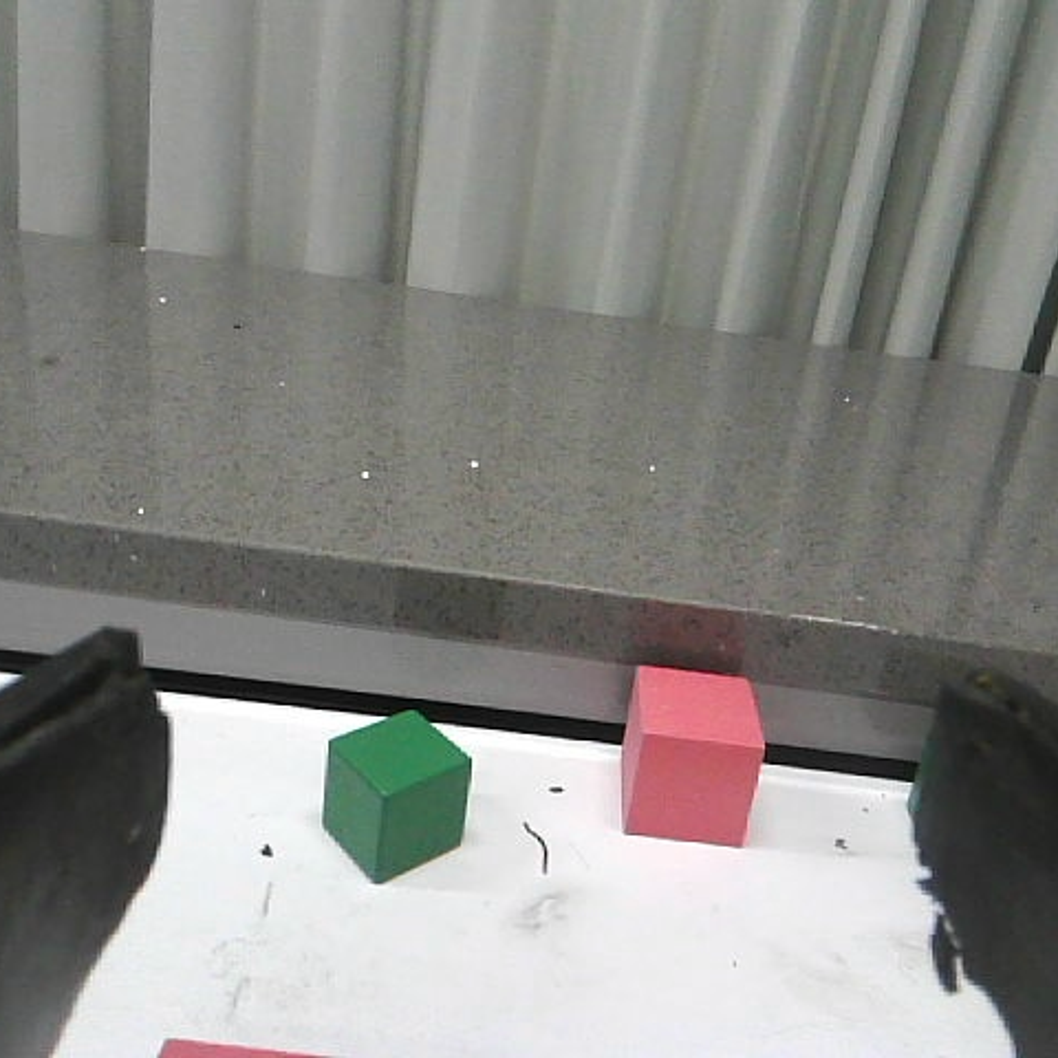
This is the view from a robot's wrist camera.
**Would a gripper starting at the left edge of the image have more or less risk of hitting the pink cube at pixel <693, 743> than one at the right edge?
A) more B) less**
B

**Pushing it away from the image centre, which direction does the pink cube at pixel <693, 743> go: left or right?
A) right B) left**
A

